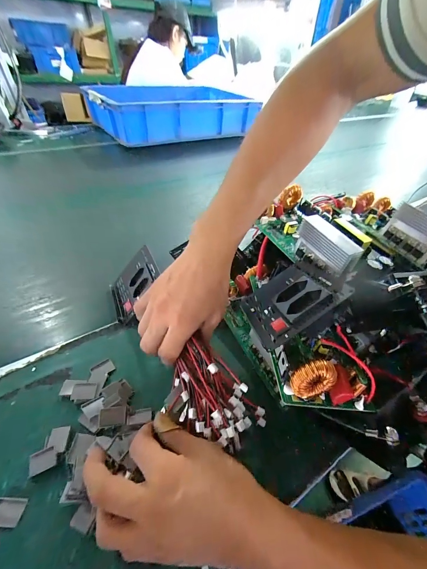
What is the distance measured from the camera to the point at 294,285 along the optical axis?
10.01 inches

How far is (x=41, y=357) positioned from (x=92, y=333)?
6.1 centimetres

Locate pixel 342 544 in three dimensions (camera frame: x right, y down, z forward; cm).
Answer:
(8.8, 17.6, 16.3)

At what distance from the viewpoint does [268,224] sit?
353 millimetres

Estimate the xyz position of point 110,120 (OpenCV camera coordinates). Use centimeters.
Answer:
(-37.3, -60.6, 100.6)

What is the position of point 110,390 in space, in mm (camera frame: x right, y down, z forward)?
(-110, 116, 287)

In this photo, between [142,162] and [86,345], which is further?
[142,162]

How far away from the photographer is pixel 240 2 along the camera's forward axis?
1452 mm

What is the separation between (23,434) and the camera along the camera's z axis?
0.890 ft

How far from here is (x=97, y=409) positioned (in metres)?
0.28

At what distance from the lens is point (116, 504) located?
19.2 cm

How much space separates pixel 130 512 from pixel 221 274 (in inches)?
8.06

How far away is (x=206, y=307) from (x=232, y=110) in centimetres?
99.2

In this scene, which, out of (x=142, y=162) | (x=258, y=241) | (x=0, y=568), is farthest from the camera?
(x=142, y=162)

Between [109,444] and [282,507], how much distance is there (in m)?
0.17

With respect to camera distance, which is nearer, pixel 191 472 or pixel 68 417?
pixel 191 472

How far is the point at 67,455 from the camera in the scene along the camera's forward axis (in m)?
0.25

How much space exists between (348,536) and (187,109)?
1.09 metres

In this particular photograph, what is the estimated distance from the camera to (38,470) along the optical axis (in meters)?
0.25

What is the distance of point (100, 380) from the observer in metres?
0.30

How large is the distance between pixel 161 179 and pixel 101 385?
25.55 inches

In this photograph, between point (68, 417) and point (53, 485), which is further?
point (68, 417)

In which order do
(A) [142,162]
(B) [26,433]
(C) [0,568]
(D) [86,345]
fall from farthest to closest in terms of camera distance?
1. (A) [142,162]
2. (D) [86,345]
3. (B) [26,433]
4. (C) [0,568]
